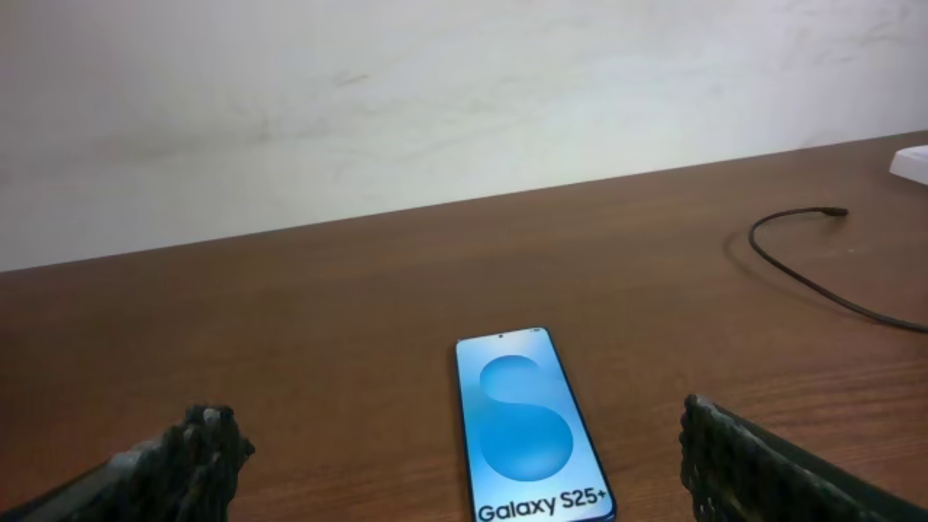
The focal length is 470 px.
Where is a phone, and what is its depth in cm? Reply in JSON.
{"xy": [537, 476], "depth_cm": 26.8}
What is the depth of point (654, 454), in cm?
27.8
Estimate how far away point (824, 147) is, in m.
0.65
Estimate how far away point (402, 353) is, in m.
0.38
